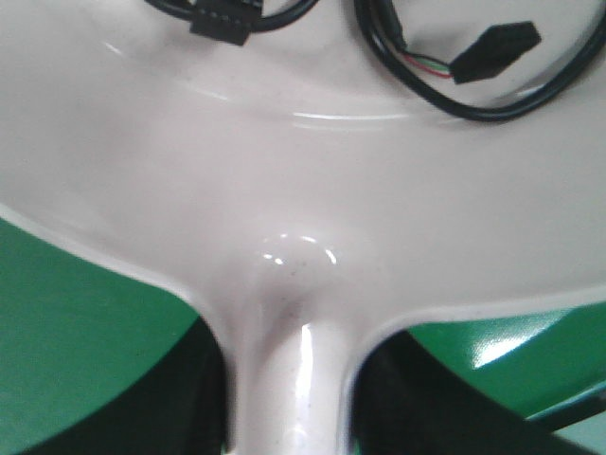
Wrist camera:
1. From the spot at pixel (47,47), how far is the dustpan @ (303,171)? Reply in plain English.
Straight-line distance, the spot at pixel (47,47) to the dustpan @ (303,171): 74 mm.
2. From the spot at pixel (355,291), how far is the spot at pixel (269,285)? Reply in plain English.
Straight-line distance, the spot at pixel (355,291) to the spot at pixel (269,285): 23 mm.
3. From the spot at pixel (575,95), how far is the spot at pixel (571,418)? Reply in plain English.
Straight-line distance, the spot at pixel (575,95) to the spot at pixel (571,418): 160 mm.
